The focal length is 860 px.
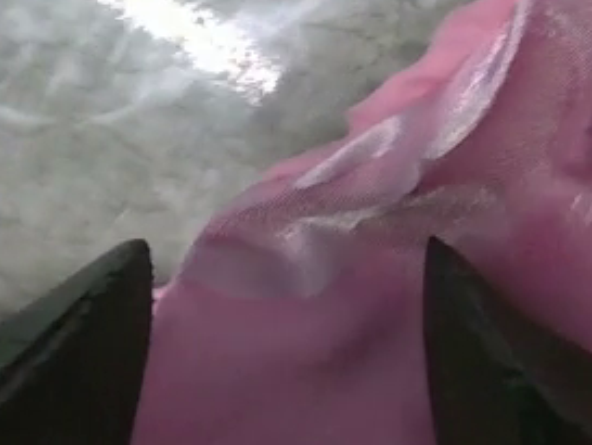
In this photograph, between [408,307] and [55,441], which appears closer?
[55,441]

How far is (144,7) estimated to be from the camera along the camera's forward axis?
16.5cm

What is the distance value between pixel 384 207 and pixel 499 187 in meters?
0.02

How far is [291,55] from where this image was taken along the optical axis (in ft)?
0.53

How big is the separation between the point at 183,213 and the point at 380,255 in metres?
0.05

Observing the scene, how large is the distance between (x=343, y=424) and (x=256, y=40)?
75 mm

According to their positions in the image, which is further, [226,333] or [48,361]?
[226,333]

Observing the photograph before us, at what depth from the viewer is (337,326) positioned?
6.37 inches

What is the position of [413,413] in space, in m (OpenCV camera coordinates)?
(0.022, 0.035, 0.161)

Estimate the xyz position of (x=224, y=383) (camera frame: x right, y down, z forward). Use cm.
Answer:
(-1.4, 3.0, 16.5)

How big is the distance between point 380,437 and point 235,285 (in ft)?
0.13

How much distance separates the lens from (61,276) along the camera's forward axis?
197 millimetres

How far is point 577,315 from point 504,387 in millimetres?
59

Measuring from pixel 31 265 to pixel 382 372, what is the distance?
0.09 metres

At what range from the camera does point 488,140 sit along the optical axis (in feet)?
0.45

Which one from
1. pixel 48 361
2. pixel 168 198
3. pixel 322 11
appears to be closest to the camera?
pixel 48 361

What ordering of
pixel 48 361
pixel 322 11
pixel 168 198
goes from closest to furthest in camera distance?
pixel 48 361, pixel 322 11, pixel 168 198

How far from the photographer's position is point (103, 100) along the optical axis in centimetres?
17.5

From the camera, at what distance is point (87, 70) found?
173mm

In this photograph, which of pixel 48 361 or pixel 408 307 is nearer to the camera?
pixel 48 361

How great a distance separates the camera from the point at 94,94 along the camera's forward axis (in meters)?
0.17

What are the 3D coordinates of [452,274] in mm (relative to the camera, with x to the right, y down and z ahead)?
(23, 8, 126)

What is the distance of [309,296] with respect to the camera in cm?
16.2
